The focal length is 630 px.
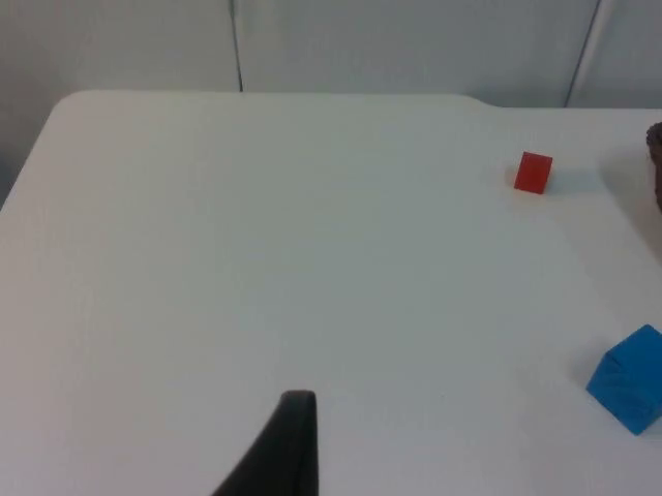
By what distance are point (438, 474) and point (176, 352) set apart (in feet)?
0.726

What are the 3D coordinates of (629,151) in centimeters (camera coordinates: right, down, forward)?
(32.0, -11.8, 69.7)

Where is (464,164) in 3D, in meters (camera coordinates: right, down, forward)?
(0.138, -0.101, 0.675)

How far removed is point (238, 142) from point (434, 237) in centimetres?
24.6

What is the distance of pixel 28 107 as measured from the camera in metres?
0.770

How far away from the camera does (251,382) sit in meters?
0.490

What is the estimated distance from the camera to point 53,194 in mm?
630

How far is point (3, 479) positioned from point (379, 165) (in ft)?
1.440

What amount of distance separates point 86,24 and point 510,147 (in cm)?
47.9

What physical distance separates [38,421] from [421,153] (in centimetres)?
44.6

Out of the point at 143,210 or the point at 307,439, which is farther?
the point at 143,210

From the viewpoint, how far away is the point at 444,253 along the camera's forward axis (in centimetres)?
58.7

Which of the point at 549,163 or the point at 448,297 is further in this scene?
the point at 549,163

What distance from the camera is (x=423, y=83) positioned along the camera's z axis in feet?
2.469

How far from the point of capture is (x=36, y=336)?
1.691 feet

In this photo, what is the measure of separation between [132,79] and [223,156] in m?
0.168

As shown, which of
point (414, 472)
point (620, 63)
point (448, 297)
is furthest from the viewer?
point (620, 63)

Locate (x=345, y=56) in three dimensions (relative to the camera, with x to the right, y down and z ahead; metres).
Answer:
(0.012, -0.231, 0.724)

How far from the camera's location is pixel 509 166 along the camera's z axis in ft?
2.216

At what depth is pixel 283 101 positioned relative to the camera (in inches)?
29.46

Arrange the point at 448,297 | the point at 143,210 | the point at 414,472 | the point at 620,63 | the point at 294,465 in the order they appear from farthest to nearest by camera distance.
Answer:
the point at 620,63 > the point at 143,210 > the point at 448,297 > the point at 414,472 > the point at 294,465

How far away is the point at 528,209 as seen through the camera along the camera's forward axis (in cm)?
63.1

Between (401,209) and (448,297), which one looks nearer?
(448,297)
